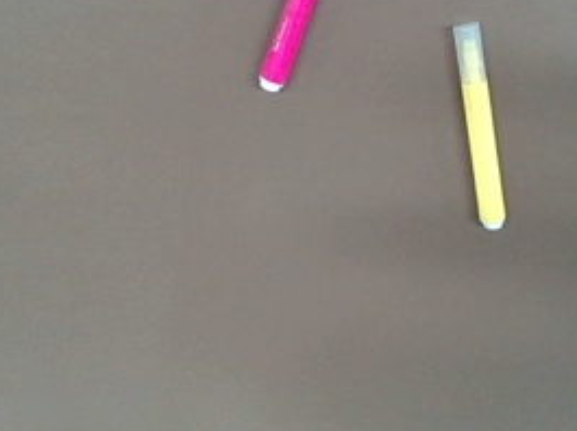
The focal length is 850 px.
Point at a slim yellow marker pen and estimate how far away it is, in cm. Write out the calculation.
Location: (467, 31)
Edge pixels: (466, 22), (494, 229)
Apparent span = sqrt((494 - 466)^2 + (229 - 22)^2) = 209 px
Real span ≈ 13.4 cm
Distance = focal length * real span / apparent span = 850 * 13.4 / 209 = 54.5 cm
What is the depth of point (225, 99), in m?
0.515
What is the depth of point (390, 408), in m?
0.592
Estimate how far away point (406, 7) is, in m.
0.499
